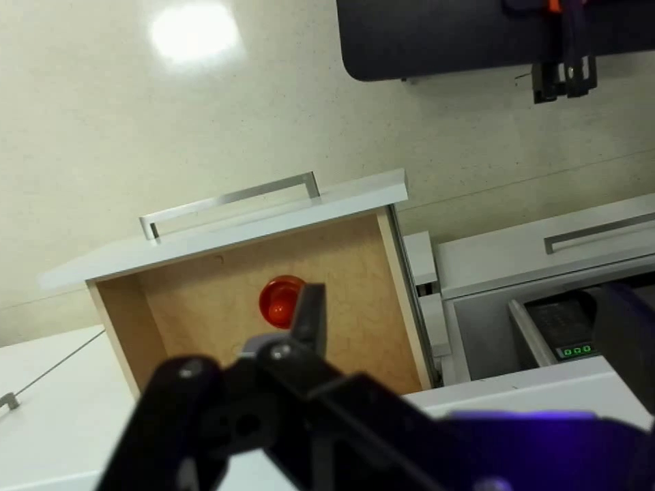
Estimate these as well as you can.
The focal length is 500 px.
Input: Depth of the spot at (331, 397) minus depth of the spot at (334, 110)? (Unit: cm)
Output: -132.4
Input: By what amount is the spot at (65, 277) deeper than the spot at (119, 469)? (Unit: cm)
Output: 53.9
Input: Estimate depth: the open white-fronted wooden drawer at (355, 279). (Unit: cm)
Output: 70.4
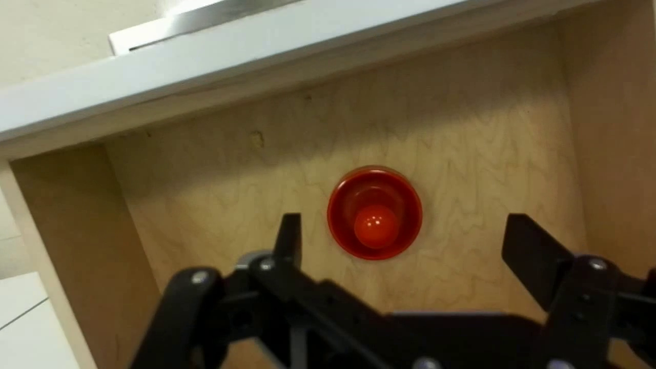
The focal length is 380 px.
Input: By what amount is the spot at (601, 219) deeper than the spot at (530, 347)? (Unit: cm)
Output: 20.3
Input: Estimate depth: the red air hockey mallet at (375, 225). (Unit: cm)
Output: 27.0
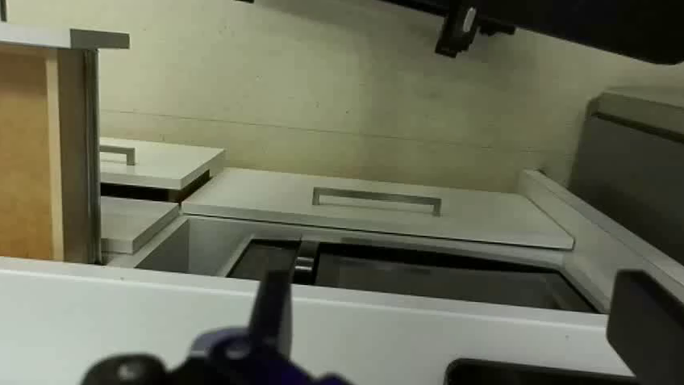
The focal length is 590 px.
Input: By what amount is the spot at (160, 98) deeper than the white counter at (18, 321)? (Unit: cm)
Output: 88.9
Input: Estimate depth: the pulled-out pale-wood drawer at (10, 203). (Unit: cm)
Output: 76.0
